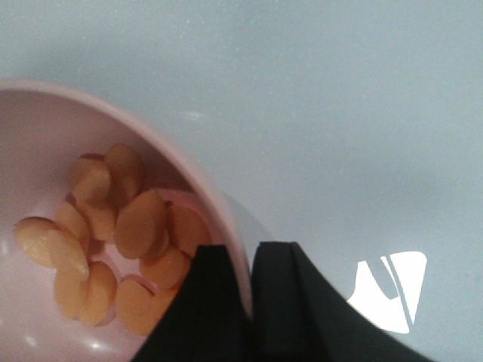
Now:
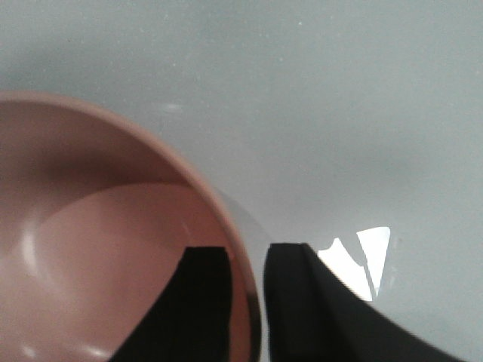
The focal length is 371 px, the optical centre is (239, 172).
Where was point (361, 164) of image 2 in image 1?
[451, 175]
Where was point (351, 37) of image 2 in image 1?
[442, 45]
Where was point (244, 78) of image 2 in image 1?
[329, 87]
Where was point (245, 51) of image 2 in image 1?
[330, 60]
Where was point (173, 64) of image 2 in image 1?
[257, 73]
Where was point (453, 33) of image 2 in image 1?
out of view
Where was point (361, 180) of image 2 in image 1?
[451, 192]
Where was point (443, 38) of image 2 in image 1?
out of view
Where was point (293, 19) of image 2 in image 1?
[382, 28]
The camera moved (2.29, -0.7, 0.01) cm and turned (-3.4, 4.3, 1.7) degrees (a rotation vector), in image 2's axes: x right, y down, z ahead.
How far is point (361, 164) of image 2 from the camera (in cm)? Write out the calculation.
Same point in image 1: (451, 175)
Lens distortion: small
Without the rotation = (451, 175) rotated by (3.4, -4.3, -1.7) degrees = (416, 148)
Shift in x = 416 − 361 = 55 px
Pixels from centre = 416 − 239 = 177 px
Depth = (focal length × move right − pixels from centre × move ahead) / shift = (371 × 2.29 − 177 × 0.01) / 55 = (849.59 − 1.77) / 55 = 847.82 / 55 = 15.4 cm
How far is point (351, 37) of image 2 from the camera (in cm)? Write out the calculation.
Same point in image 1: (442, 45)
Lens distortion: small
Without the rotation = (442, 45) rotated by (3.4, -4.3, -1.7) degrees = (407, 20)
Shift in x = 407 − 351 = 56 px
Pixels from centre = 407 − 239 = 168 px
Depth = (focal length × move right − pixels from centre × move ahead) / shift = (371 × 2.29 − 168 × 0.01) / 56 = (849.59 − 1.68) / 56 = 847.91 / 56 = 15.1 cm
